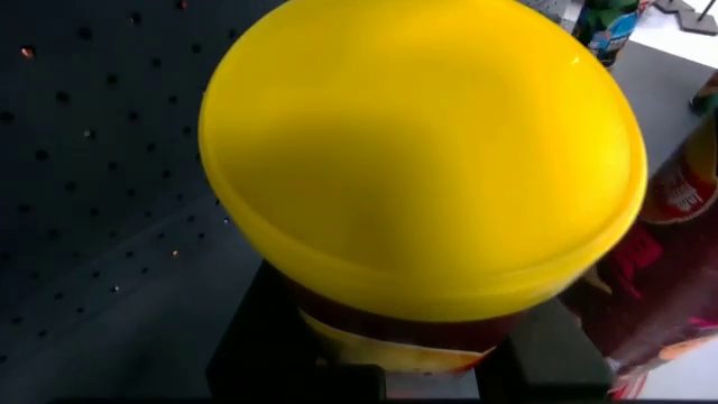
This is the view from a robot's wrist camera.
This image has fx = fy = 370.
Which is farther away in this picture, the surface at (140, 286) or the surface at (30, 232)? Reply in plain English.
=> It would be the surface at (140, 286).
How far do you reckon the surface at (210, 248) is from the surface at (140, 286)? Reply in plain English.
=> approx 6.1 cm
How much distance lies between the surface at (210, 250) and the surface at (30, 232), point to point? Reply in plain English.
=> Straight line: 12.3 cm.
